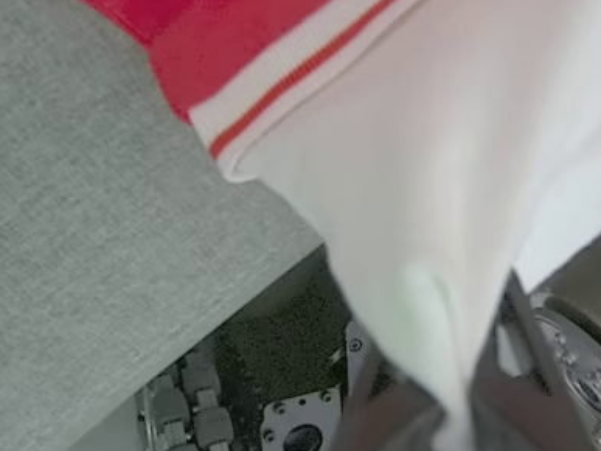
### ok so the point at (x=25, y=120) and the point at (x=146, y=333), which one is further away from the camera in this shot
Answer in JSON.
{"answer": "point at (x=146, y=333)"}

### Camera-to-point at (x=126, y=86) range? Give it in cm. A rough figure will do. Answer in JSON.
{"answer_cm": 19}

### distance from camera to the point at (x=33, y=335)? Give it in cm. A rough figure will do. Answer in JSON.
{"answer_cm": 20}

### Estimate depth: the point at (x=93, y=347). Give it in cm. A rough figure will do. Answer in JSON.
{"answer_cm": 21}

